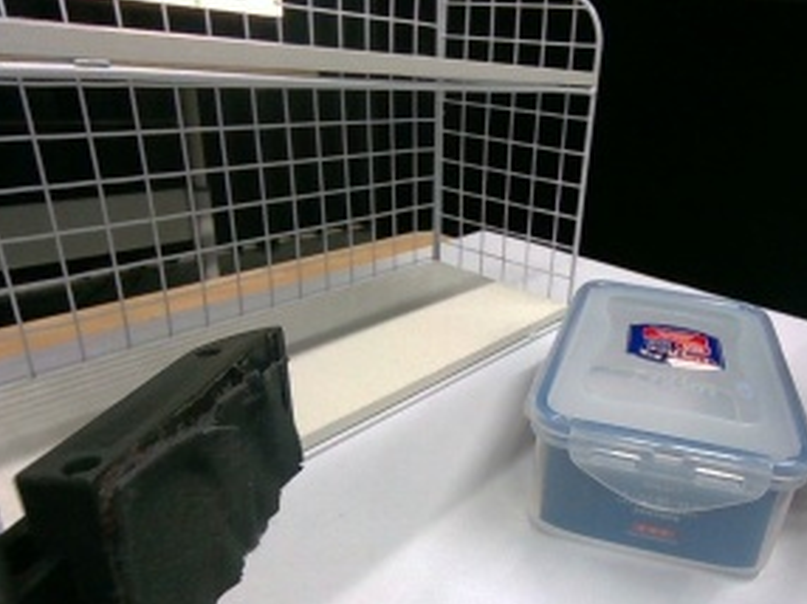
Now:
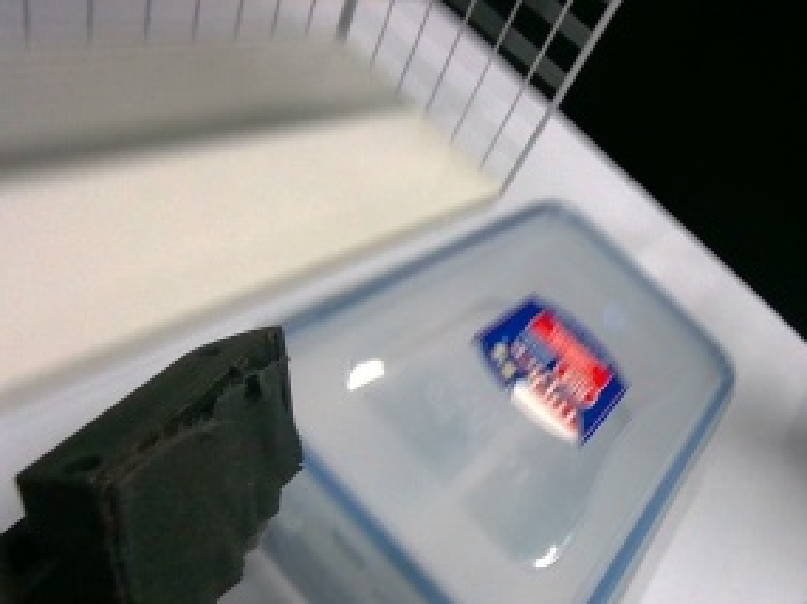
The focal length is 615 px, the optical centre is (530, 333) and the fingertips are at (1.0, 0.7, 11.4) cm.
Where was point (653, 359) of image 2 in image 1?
[717, 323]
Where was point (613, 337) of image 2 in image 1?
[688, 322]
